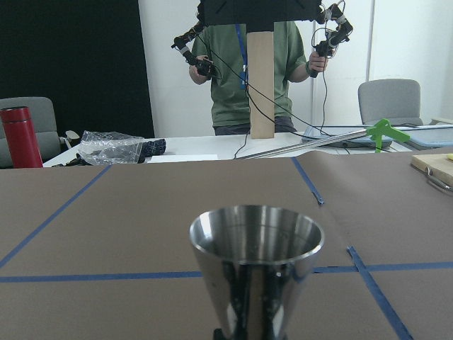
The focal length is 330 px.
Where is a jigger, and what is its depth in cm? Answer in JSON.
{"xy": [257, 251], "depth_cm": 17.6}
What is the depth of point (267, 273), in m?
0.134
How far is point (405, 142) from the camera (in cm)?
110.0
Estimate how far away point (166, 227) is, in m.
0.449
